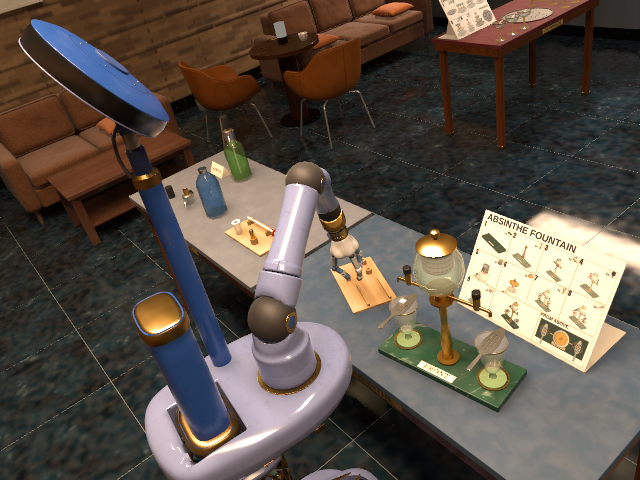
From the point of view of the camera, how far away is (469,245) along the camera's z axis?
128.97 inches

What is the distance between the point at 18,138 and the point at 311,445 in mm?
3885

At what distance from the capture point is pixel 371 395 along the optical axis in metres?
2.515

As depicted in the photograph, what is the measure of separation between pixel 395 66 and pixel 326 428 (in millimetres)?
4726

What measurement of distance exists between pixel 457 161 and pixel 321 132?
1.432m

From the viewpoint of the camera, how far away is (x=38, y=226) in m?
4.653

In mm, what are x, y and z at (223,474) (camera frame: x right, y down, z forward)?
(-209, 509, 1228)

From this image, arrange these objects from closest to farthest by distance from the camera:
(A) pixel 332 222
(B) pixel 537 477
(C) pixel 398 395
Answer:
(B) pixel 537 477 < (C) pixel 398 395 < (A) pixel 332 222

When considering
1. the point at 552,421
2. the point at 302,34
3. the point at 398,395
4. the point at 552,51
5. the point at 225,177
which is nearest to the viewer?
the point at 552,421

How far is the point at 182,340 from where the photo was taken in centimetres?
110.9

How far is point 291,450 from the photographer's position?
2.360 metres

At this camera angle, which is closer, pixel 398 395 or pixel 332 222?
pixel 398 395

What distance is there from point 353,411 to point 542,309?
1180 millimetres

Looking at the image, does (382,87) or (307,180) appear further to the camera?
(382,87)

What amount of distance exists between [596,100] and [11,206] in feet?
16.710

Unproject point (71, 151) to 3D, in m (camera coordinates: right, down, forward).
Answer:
(-2.055, -0.732, 4.680)

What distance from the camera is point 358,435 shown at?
7.730 feet

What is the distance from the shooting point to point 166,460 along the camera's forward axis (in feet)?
4.086

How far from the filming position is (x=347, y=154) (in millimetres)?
4608

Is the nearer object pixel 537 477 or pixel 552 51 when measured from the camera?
pixel 537 477

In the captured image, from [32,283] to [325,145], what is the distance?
2.497 meters

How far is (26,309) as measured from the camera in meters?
3.656

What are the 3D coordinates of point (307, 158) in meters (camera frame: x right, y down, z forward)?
(-0.104, -0.677, 4.698)
